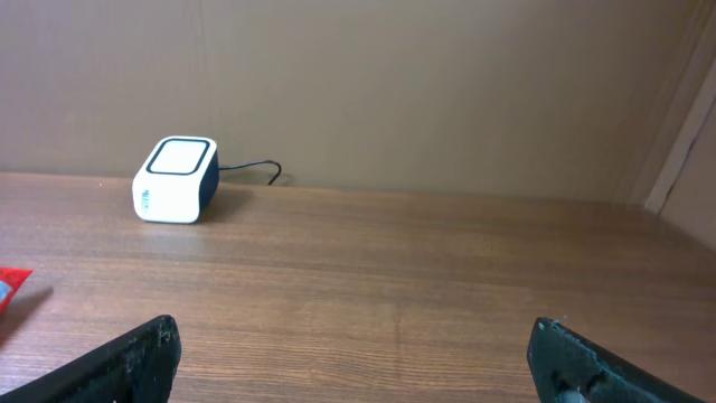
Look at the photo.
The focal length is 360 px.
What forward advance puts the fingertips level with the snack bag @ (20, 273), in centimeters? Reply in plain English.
Ignoring sideways offset, the snack bag @ (20, 273) is ahead of the fingertips along the gripper's axis by 21.1 cm.
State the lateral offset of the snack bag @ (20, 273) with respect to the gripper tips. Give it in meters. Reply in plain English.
The left/right displacement of the snack bag @ (20, 273) relative to the tool tip is 0.322 m to the left.
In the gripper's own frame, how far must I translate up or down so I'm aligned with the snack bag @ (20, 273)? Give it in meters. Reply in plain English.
In the end effector's frame, the vertical correction needed to align with the snack bag @ (20, 273) is 0.136 m down.
